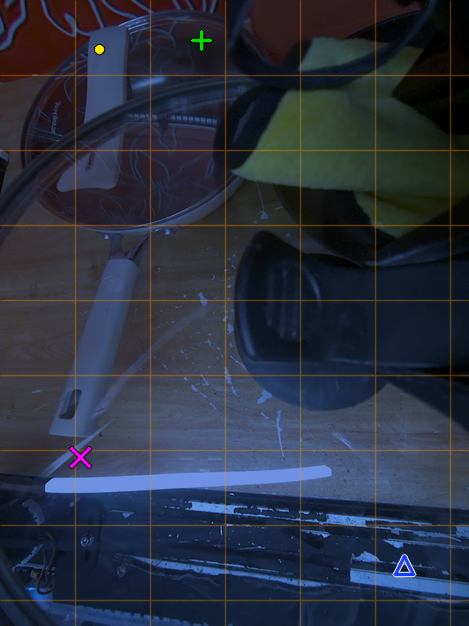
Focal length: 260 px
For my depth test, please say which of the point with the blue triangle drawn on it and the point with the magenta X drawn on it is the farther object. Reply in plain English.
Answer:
The point with the magenta X drawn on it is further.
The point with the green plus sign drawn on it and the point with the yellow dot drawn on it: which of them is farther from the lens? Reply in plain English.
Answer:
Farther: the point with the green plus sign drawn on it
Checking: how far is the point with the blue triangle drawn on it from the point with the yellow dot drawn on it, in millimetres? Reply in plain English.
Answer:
It comes to 591 millimeters.
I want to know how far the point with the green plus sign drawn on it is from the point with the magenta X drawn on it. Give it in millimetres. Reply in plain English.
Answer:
567 millimeters
